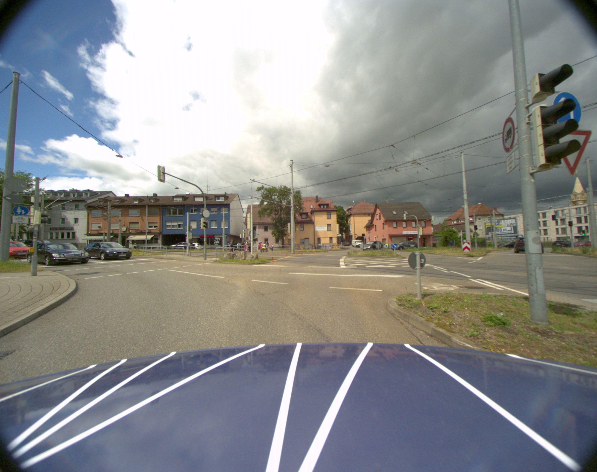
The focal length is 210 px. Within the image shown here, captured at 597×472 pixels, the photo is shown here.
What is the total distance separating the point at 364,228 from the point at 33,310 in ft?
238

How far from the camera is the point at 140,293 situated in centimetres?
679

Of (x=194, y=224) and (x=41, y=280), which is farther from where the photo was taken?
(x=194, y=224)

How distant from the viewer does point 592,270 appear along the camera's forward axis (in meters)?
10.2

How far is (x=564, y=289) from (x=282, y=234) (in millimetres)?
36554

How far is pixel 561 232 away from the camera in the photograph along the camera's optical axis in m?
79.0

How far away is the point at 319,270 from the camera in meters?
11.4

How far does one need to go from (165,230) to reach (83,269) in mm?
36051

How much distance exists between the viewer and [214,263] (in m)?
14.3

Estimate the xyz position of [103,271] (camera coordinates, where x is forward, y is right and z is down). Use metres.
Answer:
(11.57, -10.80, 1.83)

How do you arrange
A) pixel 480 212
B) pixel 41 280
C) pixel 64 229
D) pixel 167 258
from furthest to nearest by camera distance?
pixel 480 212
pixel 64 229
pixel 167 258
pixel 41 280

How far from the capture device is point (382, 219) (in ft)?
160

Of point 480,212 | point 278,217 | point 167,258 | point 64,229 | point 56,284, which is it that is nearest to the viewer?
point 56,284

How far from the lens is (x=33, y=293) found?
20.7ft

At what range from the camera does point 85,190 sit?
45.8 m

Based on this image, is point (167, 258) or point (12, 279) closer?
point (12, 279)

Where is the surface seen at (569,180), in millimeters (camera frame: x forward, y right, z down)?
(3227, 4148, -892)

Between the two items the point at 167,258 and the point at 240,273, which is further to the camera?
the point at 167,258

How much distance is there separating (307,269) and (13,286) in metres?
11.4

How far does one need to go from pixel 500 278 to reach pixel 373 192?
8880 mm

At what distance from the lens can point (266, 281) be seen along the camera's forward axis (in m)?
8.33

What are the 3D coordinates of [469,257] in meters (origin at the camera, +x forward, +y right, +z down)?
(16.31, 13.26, 1.48)

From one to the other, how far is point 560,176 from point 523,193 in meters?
0.40
